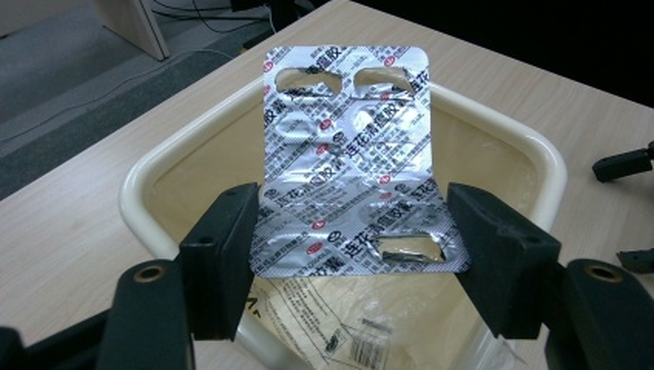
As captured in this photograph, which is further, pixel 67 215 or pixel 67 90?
pixel 67 90

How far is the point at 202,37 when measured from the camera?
168.4 centimetres

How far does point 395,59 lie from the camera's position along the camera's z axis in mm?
97

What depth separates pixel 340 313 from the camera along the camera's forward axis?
25.0cm

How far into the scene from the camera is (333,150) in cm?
9.5

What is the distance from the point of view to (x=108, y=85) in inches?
57.91

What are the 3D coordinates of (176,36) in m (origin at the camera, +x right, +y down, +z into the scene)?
(-0.769, -0.764, 1.701)

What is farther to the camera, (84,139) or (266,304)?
(84,139)

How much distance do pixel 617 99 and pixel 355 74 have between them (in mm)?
466

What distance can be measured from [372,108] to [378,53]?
0.02 m

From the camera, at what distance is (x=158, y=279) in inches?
2.44

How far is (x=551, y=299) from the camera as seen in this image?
0.215 feet

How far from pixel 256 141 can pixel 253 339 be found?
13.2 cm

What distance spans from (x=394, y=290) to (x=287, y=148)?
0.20 metres

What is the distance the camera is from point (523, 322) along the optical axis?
70 millimetres

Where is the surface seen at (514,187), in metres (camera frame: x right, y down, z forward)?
(0.101, 0.001, 0.180)

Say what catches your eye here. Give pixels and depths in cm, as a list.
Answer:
- silver pill sheet [347, 154]: 9.5 cm

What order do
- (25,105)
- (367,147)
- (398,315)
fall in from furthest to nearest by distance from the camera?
(25,105)
(398,315)
(367,147)
